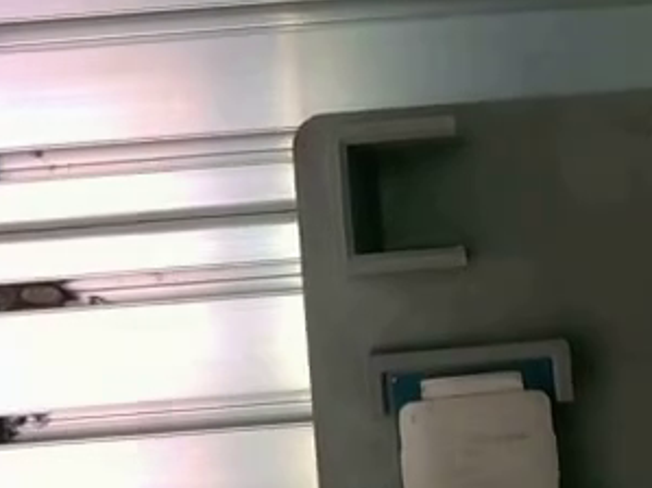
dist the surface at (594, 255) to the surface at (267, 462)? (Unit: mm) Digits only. 115
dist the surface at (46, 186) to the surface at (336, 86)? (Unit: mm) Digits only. 93
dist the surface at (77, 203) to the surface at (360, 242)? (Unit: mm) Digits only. 97
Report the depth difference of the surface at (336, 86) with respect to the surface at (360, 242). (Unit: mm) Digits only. 35
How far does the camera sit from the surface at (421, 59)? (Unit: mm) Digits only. 258
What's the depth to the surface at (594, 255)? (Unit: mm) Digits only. 246
